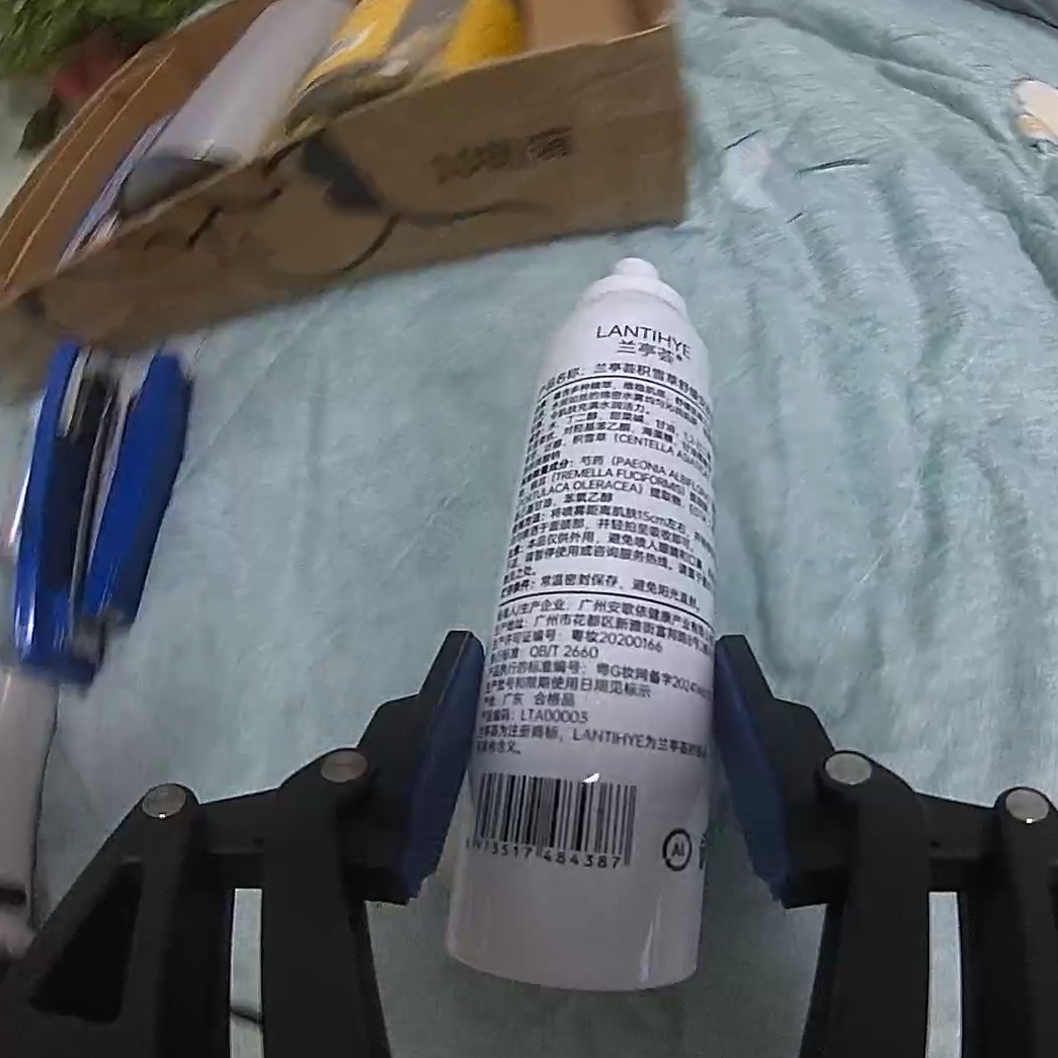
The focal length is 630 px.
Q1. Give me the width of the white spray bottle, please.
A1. 1.7 inches

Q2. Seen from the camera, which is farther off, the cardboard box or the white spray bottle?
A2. The cardboard box

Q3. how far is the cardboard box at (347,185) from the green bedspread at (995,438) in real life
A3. 8.5 inches

